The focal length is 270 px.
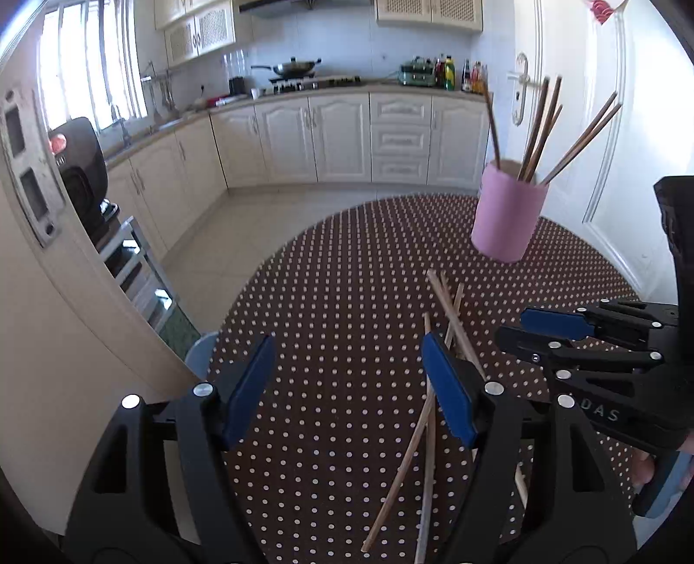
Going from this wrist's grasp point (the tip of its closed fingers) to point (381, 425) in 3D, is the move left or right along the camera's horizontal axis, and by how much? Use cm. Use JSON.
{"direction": "right", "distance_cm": 2.4}

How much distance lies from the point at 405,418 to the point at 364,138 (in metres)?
1.74

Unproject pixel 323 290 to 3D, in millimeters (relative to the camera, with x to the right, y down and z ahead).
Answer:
(-25, 23, 275)

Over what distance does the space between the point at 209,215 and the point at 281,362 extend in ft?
6.19

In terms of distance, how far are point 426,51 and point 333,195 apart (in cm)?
137.4

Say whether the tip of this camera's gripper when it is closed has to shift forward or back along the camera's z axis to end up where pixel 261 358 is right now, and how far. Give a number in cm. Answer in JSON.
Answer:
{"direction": "back", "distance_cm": 3.3}

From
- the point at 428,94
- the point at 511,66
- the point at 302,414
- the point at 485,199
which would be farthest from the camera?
the point at 428,94

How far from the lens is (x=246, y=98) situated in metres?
1.62

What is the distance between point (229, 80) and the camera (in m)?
1.71

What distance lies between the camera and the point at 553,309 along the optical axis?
230 mm

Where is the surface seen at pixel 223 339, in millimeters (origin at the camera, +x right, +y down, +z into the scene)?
(-120, 69, 232)

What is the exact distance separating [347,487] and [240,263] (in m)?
1.36

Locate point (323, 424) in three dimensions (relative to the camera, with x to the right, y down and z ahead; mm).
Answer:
(-18, 115, 174)

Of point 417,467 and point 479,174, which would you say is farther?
point 479,174

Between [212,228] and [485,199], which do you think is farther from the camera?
[212,228]

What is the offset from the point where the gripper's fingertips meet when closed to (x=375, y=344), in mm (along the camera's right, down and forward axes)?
(24, 31, 94)

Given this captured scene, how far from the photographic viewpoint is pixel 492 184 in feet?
0.83

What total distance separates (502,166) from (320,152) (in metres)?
1.65

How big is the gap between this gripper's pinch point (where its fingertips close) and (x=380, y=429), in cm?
9.3

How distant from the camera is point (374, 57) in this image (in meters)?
1.59

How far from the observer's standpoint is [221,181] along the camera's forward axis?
189.5 cm

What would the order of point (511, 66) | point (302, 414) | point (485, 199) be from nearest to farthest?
point (302, 414) < point (485, 199) < point (511, 66)

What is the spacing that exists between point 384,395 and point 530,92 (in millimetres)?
839

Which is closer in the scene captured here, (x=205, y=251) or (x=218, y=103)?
(x=205, y=251)

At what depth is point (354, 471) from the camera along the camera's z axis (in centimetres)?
14.5

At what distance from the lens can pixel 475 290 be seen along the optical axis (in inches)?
10.33

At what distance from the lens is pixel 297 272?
297 mm
